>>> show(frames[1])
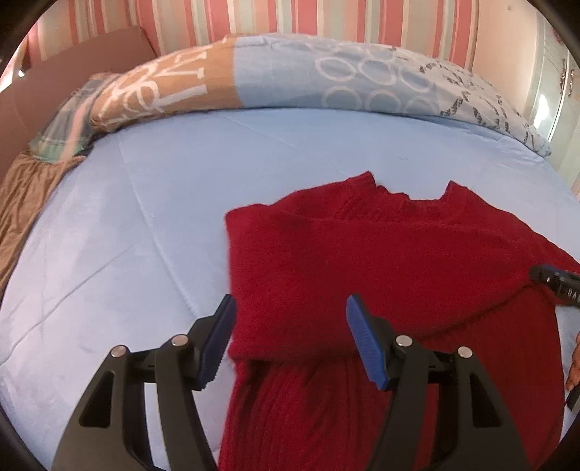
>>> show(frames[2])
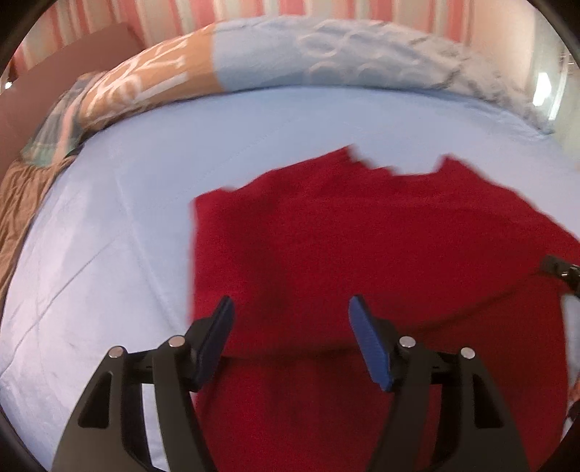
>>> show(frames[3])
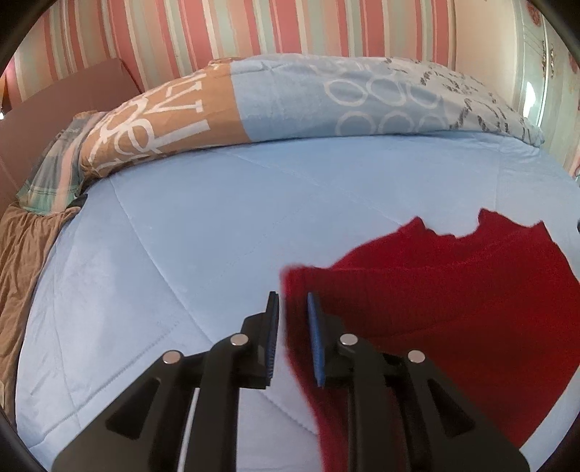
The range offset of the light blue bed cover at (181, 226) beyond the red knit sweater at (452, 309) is 148 mm.
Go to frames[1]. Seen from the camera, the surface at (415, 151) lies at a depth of 333 mm.
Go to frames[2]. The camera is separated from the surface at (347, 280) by 155 mm.
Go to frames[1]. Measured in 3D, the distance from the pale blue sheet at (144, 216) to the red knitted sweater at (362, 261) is 278 mm.
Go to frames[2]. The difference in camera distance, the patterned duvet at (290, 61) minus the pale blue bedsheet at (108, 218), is 120 mm.
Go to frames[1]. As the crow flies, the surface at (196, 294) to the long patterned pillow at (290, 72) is 476 mm.
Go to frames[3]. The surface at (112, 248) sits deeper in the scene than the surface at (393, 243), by 66 mm.
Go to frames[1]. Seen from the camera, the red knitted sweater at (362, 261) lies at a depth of 192 mm.
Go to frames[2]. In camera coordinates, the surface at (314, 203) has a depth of 199 mm.
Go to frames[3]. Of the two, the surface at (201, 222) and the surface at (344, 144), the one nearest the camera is the surface at (201, 222).
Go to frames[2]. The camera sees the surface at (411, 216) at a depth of 183 mm.
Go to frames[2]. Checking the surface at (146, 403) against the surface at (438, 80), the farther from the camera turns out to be the surface at (438, 80).
